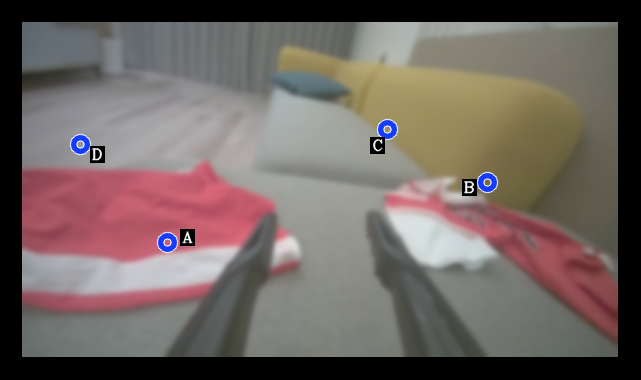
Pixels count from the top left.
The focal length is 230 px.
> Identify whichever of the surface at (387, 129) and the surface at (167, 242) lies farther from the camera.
the surface at (387, 129)
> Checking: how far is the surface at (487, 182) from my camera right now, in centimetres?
65.5 centimeters
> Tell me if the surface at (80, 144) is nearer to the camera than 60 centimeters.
nope
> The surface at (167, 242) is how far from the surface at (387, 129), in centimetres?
115.8 centimeters
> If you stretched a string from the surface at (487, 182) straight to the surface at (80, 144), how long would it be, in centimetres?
174.1 centimeters
